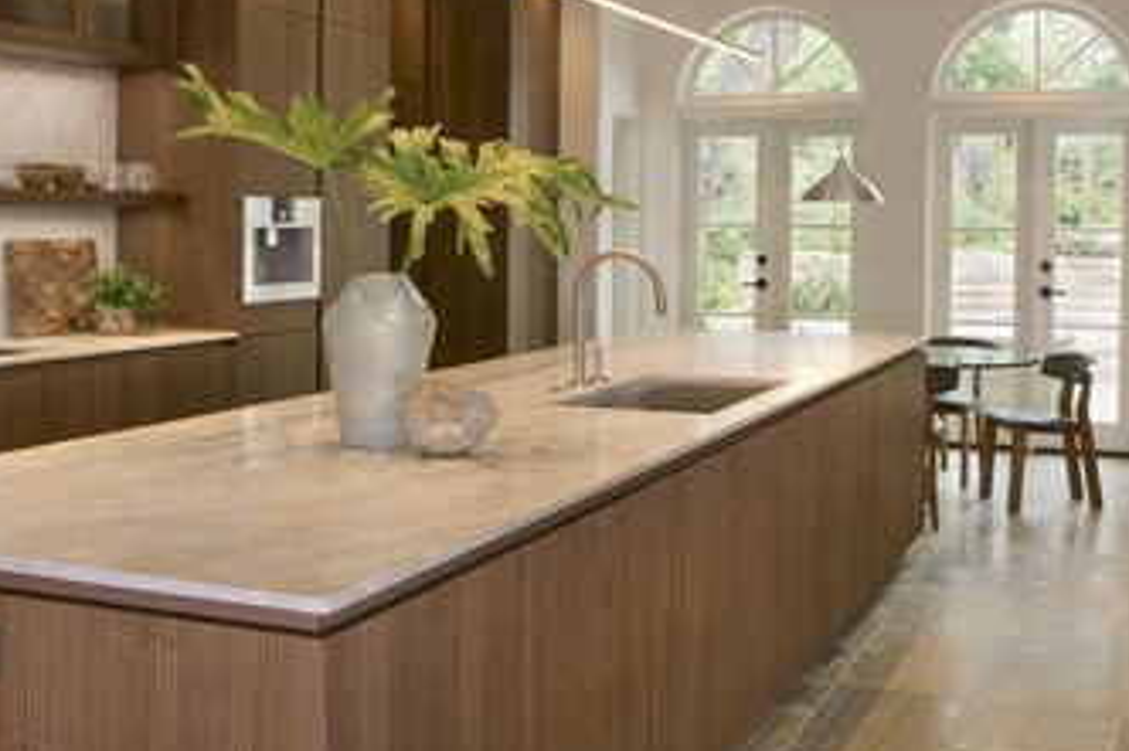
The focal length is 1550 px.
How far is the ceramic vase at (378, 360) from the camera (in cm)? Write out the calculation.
Edge pixels: (378, 270), (378, 451)
Actual size: about 35.9 cm
Size in pixels = 451 - 270 = 181 px
Depth = focal length * actual size / size in pixels = 1550 * 35.9 / 181 = 307.4 cm
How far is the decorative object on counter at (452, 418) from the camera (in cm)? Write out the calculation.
Edge pixels: (406, 418), (497, 418)
Actual size: about 17.4 cm
Size in pixels = 497 - 406 = 91 px
Depth = focal length * actual size / size in pixels = 1550 * 17.4 / 91 = 296.4 cm
